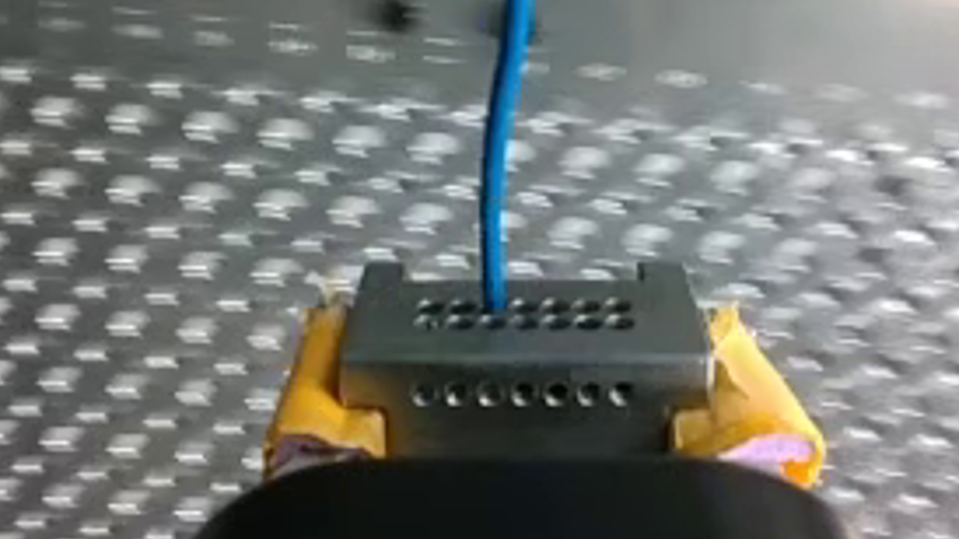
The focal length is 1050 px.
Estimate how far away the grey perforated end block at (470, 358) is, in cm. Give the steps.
Real span ≈ 4.1 cm
Edges: (341, 358), (708, 358)
Span in the image = 708 − 341 = 367 px
Depth = focal length × real span ÷ span in the image = 1050 × 4.1 ÷ 367 = 11.7 cm
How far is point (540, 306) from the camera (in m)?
0.12
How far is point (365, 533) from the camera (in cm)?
7.7
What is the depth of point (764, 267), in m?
0.28
